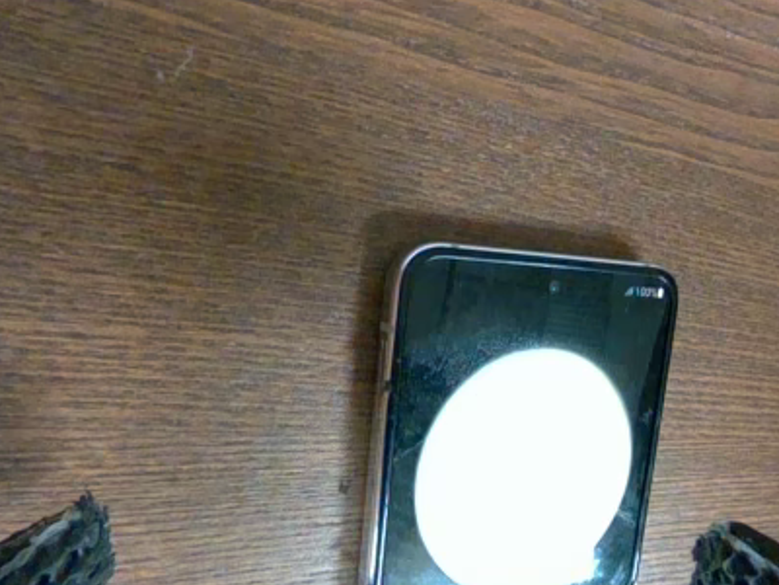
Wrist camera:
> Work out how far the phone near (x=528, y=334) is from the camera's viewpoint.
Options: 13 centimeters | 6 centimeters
13 centimeters
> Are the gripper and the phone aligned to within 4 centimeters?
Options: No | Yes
Yes
